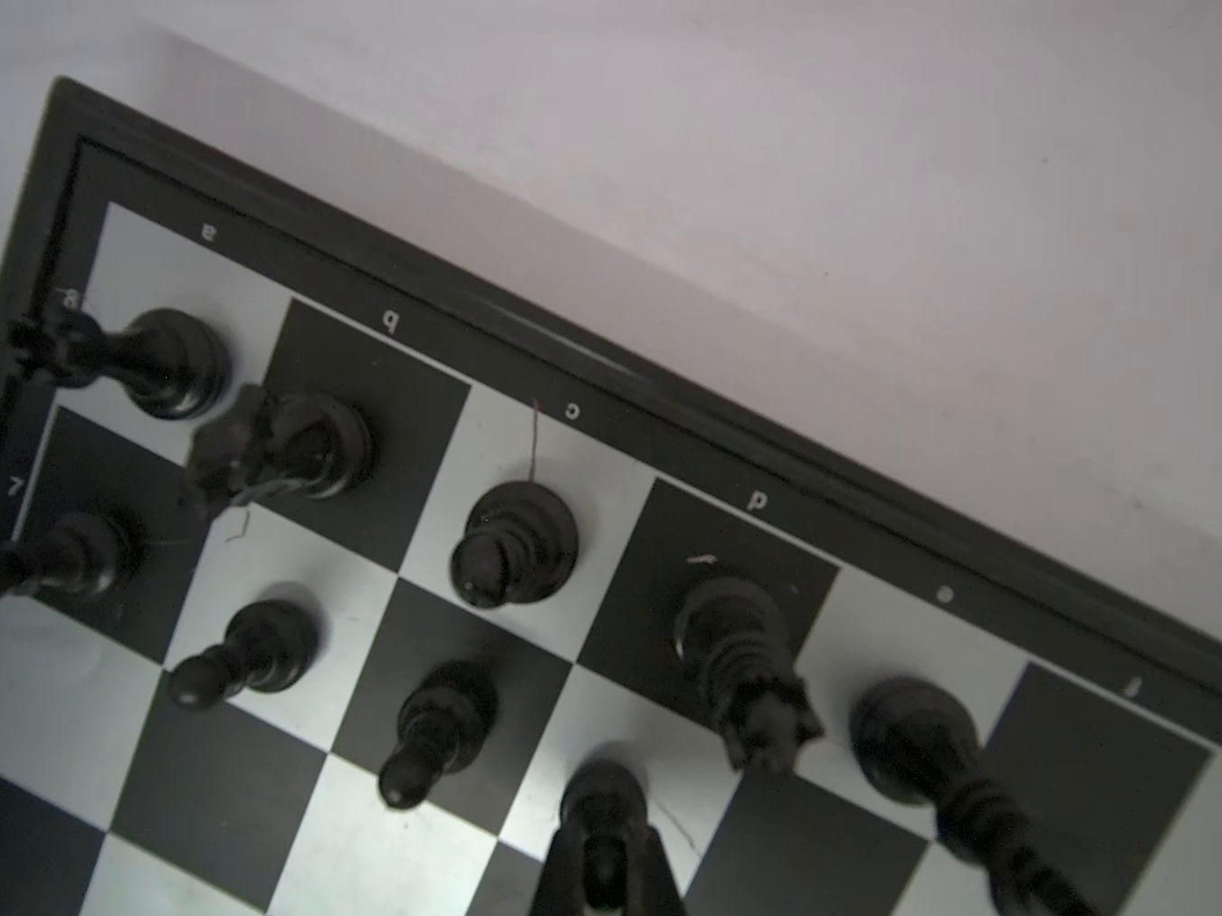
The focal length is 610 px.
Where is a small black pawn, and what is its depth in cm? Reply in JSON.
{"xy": [262, 658], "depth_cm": 10.5}
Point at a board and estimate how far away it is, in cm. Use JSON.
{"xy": [154, 899], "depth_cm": 12.3}
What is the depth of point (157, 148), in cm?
10.6
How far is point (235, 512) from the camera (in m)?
0.113
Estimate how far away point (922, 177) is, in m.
0.118
